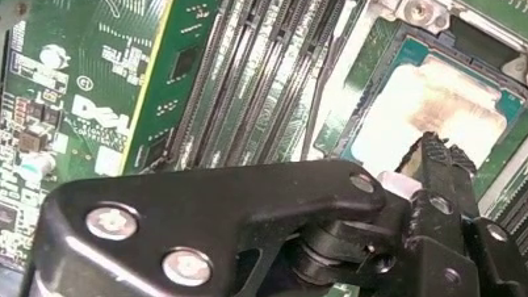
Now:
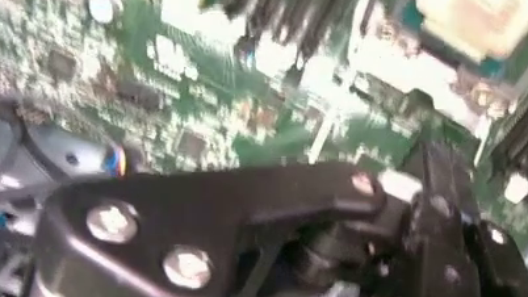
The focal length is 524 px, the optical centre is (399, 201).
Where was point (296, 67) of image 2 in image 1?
hidden
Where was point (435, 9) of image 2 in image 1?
[373, 156]
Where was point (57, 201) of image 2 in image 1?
on the gripper
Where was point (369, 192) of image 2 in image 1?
on the gripper
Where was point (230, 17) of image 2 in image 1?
hidden
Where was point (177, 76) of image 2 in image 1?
hidden
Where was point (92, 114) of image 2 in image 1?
hidden
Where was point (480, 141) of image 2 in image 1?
hidden
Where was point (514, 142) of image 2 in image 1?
hidden
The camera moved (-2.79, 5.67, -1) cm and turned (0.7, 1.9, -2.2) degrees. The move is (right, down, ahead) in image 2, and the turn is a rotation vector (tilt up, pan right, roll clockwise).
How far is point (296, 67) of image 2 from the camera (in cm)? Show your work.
In image 1: hidden, so can't triangulate
Depth by eye ~ 21.0 cm
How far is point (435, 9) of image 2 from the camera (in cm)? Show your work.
In image 1: (373, 156)
Lens distortion: small
With the camera's turn undone = (373, 156) rotated by (-0.7, -1.9, 2.2) degrees = (357, 161)
Disparity in y = 161 - 9 = 152 px
Pixels from centre = 161 - 201 = -40 px
Depth = (focal length * move down - pixels from centre * move ahead) / disparity = (524 * 5.67 - (-40) * (-1)) / 152 = (2971.08 - 40) / 152 = 2931.08 / 152 = 19.3 cm
